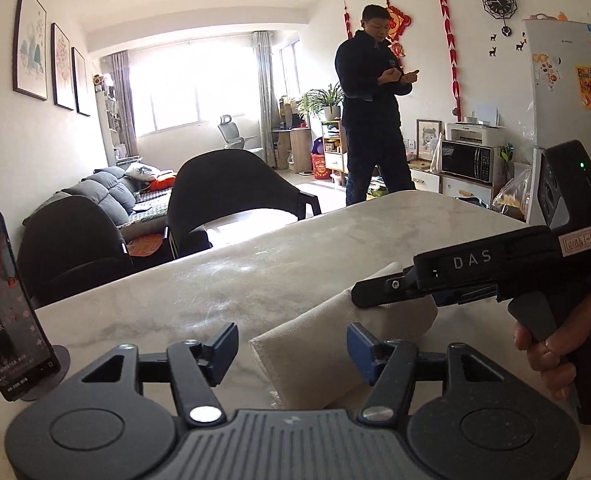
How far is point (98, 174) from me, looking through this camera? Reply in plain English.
From the viewpoint of this photo, point (98, 174) is 213.3 centimeters away.
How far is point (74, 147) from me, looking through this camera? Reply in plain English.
From the viewpoint of this photo, point (74, 147) is 184.0 centimeters away.
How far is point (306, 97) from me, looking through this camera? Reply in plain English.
From the viewpoint of this photo, point (306, 97) is 347.2 centimeters away.
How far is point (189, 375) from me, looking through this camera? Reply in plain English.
From the viewpoint of this photo, point (189, 375) is 7.9 centimeters away.
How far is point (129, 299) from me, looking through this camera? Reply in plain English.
From the viewpoint of this photo, point (129, 299) is 32.6 centimeters away.
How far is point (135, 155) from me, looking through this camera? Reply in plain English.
From the viewpoint of this photo, point (135, 155) is 410.4 centimeters away.
